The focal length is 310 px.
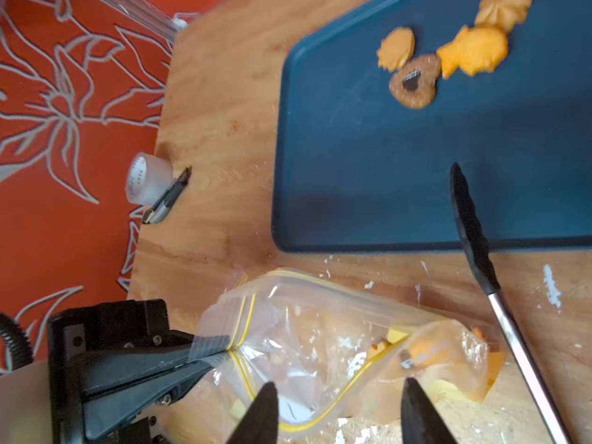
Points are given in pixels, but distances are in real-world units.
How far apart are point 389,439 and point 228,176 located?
1.313 feet

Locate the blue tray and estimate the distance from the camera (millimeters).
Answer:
[484, 140], 249 millimeters

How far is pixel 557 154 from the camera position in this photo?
8.27 inches

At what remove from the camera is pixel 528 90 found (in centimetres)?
22.9

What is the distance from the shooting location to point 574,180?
7.90 inches

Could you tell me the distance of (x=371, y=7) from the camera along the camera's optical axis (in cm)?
35.6

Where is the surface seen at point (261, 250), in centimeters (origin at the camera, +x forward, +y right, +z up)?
(43.9, -4.3, -3.6)

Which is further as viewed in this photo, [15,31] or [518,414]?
[15,31]

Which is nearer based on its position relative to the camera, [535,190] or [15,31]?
[535,190]

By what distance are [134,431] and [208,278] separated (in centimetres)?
29.9

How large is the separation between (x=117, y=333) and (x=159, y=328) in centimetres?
2.5

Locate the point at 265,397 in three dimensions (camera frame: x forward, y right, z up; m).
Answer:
(0.088, -0.008, -0.044)

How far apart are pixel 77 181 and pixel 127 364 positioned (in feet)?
1.94

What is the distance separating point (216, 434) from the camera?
0.44m

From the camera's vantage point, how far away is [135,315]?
244mm

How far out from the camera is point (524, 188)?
22.2cm

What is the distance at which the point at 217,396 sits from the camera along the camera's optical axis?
45.1cm

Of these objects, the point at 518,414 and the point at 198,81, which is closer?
the point at 518,414
